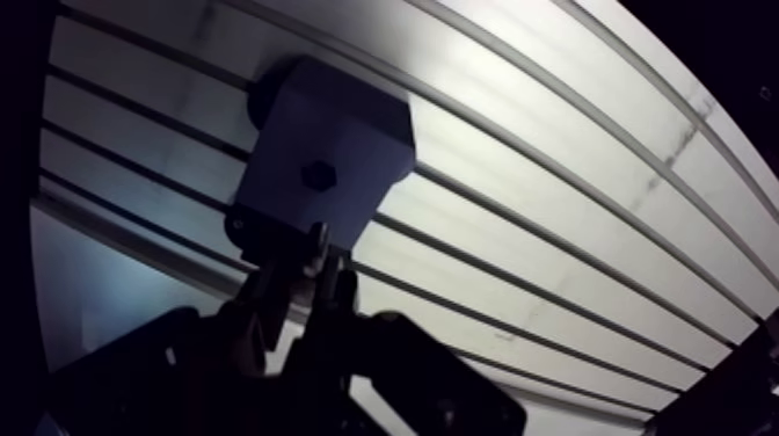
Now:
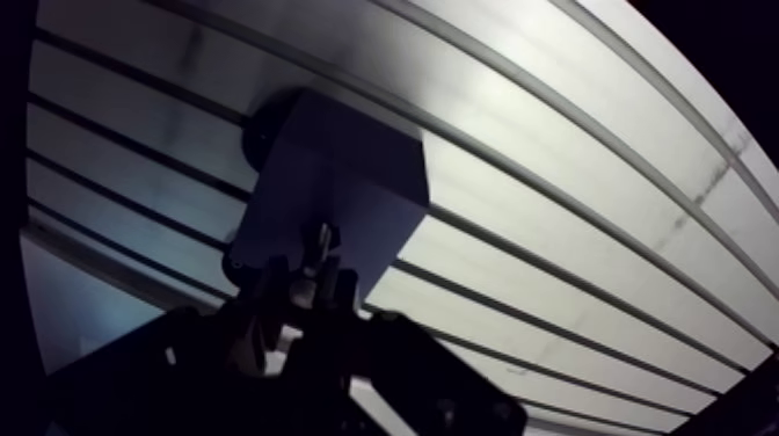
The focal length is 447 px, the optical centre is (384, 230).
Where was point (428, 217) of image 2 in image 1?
[413, 174]
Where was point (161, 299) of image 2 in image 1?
[165, 264]
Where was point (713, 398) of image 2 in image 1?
[702, 374]
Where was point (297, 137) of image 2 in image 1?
[299, 86]
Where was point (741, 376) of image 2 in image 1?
[728, 350]
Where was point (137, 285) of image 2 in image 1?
[142, 251]
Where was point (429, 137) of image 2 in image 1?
[415, 99]
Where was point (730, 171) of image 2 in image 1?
[698, 134]
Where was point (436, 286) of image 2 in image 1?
[425, 246]
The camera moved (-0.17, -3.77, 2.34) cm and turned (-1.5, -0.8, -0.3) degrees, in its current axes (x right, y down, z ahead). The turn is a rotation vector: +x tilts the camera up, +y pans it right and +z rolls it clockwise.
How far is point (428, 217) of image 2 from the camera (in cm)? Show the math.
In image 1: (413, 174)
Lens distortion: small
With the camera's turn undone = (413, 174) rotated by (1.5, 0.8, 0.3) degrees = (420, 162)
Disparity in y = 162 - 217 = -55 px
Pixels from centre = 162 - 230 = -68 px
Depth = (focal length · move down - pixels from centre · move ahead) / disparity = (447 · (-3.77) - (-68) · 2.34) / (-55) = (-1685.19 - (-159.12)) / (-55) = -1526.07 / (-55) = 27.7 cm
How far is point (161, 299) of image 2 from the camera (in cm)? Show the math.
In image 1: (165, 264)
Lens distortion: too large to triangulate
Estimated depth ≈ 33.0 cm
